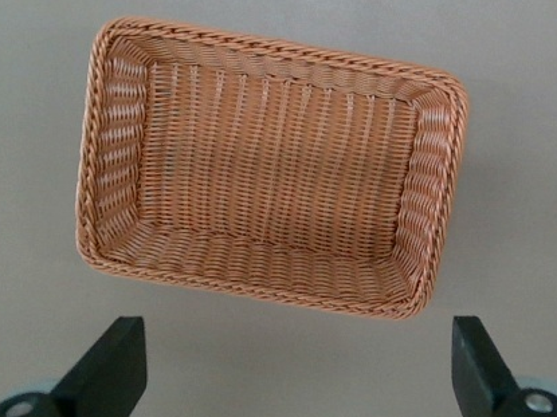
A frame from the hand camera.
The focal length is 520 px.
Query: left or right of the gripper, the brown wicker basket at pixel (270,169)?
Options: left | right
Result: left
